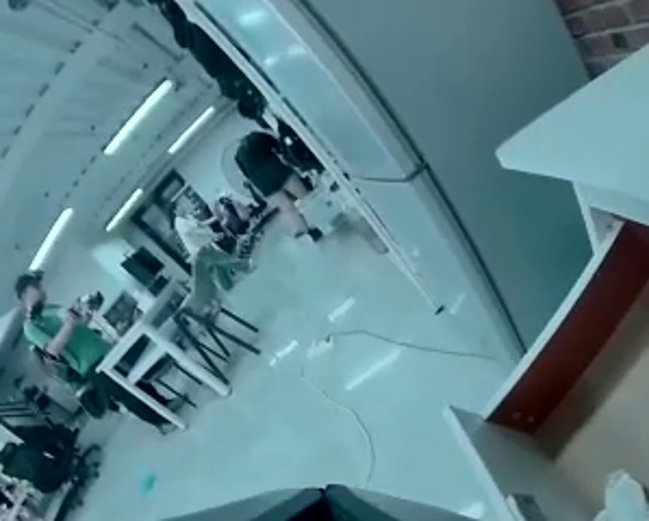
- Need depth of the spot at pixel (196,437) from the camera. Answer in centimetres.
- Approx. 189.8 centimetres.
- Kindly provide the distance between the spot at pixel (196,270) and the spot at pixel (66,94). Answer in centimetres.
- Approx. 227.1 centimetres.
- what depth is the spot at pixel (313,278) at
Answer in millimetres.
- Approx. 2651 millimetres.
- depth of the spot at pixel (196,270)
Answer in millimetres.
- Approx. 2177 millimetres.
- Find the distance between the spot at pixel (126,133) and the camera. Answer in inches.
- Approx. 143.8 inches.
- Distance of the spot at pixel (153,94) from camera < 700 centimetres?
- Yes.
